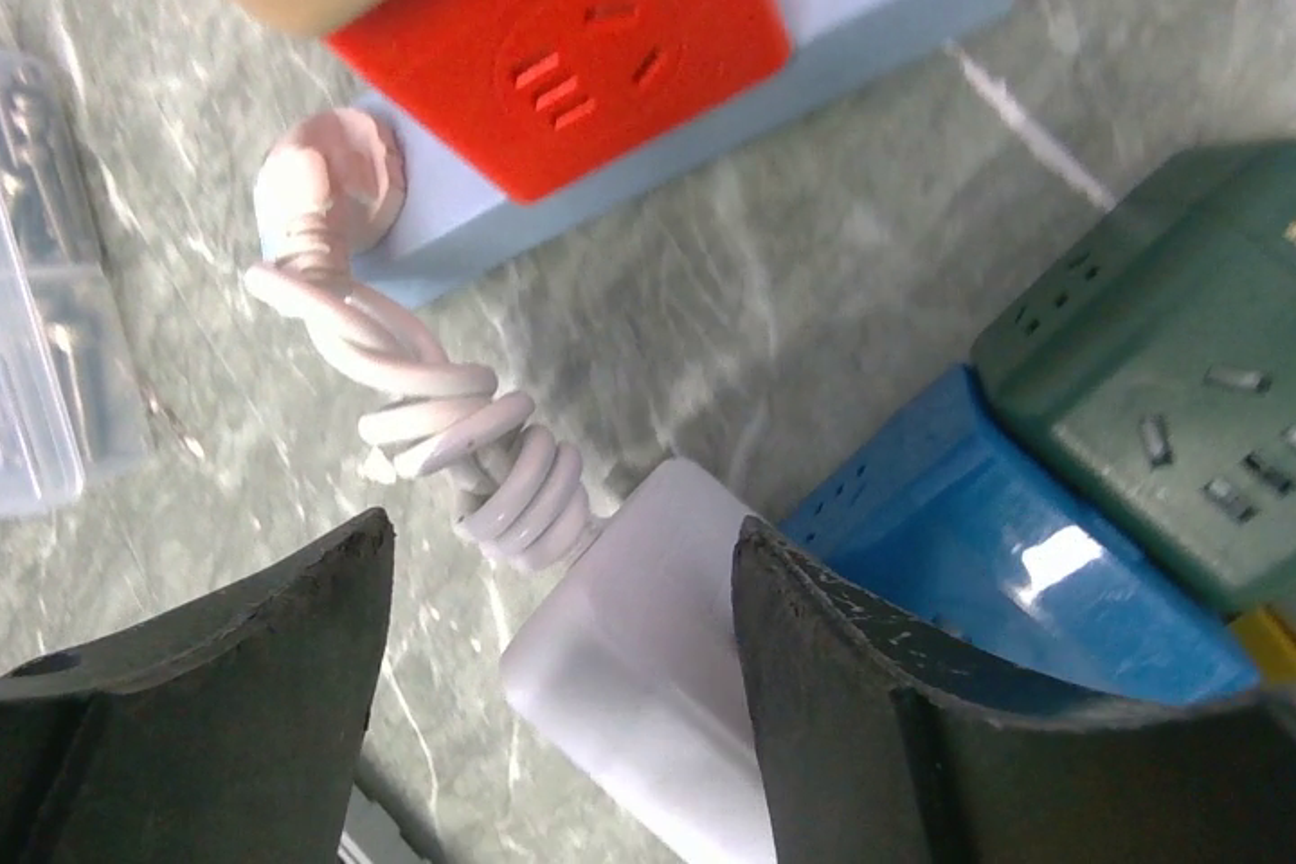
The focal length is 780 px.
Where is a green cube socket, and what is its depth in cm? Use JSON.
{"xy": [1167, 364], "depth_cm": 11.8}
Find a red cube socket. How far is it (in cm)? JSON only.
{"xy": [548, 81], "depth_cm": 11.8}
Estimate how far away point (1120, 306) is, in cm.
12.1
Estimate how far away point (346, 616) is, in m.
0.12
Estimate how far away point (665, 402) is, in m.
0.20
